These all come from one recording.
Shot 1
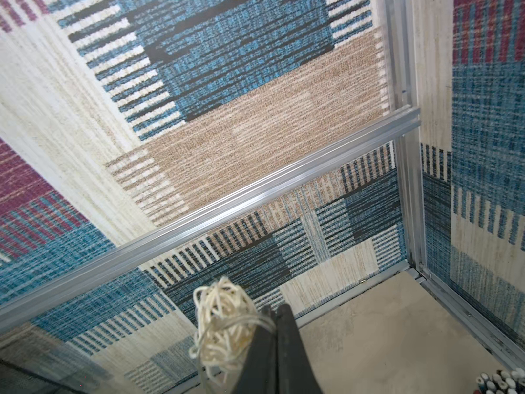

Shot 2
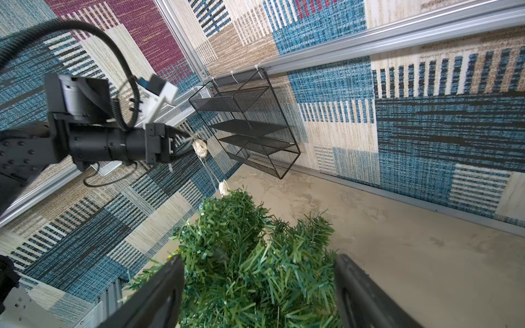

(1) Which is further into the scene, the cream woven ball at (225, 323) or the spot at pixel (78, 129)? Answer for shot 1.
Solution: spot at pixel (78, 129)
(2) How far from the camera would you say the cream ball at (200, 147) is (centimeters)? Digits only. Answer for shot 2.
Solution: 36.0
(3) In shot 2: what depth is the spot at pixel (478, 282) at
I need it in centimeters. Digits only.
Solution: 32.4
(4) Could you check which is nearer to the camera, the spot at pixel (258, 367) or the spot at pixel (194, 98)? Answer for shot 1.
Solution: spot at pixel (258, 367)
